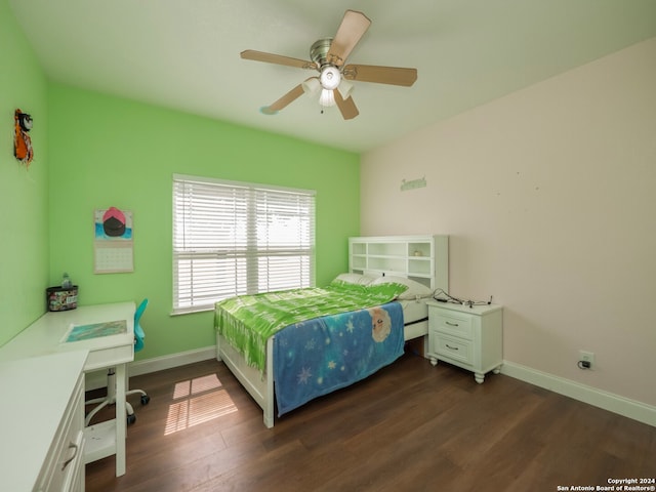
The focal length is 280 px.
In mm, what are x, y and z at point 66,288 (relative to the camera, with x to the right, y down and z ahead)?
(-2195, 356, 2320)

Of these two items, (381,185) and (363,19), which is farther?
(381,185)

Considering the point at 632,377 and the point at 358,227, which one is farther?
the point at 358,227

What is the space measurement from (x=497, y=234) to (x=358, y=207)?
2.12m

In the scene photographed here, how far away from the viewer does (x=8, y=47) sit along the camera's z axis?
163 centimetres

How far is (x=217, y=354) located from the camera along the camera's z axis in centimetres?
312

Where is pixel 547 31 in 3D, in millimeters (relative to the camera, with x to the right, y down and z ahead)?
(1471, -1437, 1853)

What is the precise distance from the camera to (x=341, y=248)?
13.9ft

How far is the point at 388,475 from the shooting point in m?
1.58

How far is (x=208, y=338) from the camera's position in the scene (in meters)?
3.12

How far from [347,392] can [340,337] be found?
54 centimetres

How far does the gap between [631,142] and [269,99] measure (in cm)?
298

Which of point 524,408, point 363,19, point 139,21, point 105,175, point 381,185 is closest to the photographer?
point 363,19

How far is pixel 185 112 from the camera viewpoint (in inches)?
117

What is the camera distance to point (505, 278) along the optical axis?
2.75 m

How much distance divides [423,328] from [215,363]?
232 centimetres

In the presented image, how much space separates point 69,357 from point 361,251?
11.0 feet

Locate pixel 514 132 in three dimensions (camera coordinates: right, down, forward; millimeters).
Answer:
(1790, -1090, 2664)

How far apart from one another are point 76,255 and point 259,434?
2231 mm

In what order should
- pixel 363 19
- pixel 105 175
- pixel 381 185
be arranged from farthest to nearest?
1. pixel 381 185
2. pixel 105 175
3. pixel 363 19

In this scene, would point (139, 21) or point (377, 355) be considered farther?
point (377, 355)

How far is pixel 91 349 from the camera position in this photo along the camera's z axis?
1.46 m

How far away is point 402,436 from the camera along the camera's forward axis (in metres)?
1.90
